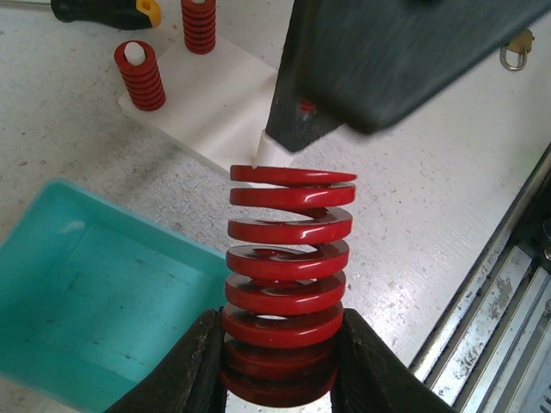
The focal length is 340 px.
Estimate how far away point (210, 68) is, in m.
0.321
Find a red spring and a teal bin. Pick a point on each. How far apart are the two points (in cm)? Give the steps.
Red spring: at (281, 318), depth ~ 8.7 cm
Teal bin: at (104, 287), depth ~ 25.9 cm
Gap across the image ~ 14.1 cm
Depth gap = 25.9 - 8.7 = 17.2 cm
Total distance = sqrt(gap across the image**2 + depth gap**2) = sqrt(14.1**2 + 17.2**2) = 22.2 cm
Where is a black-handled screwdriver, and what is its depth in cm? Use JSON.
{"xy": [125, 15], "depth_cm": 31.5}
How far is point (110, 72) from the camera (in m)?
0.319
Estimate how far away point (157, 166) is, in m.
0.300
